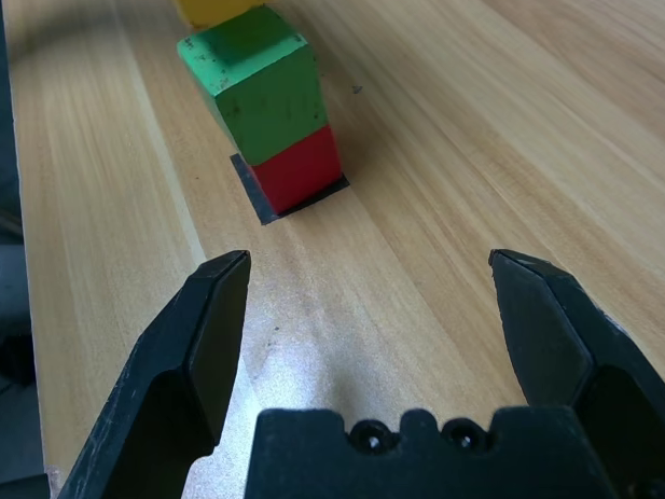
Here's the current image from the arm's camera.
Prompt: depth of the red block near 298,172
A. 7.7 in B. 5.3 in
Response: A. 7.7 in

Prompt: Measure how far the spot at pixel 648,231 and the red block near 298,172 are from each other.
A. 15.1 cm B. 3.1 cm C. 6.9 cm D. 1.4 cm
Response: A. 15.1 cm

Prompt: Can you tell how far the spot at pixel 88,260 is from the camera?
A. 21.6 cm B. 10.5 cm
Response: A. 21.6 cm

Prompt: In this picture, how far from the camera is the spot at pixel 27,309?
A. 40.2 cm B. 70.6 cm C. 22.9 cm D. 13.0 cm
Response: A. 40.2 cm

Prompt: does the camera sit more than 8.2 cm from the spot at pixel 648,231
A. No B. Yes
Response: B. Yes

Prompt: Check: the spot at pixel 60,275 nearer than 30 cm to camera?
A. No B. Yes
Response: B. Yes

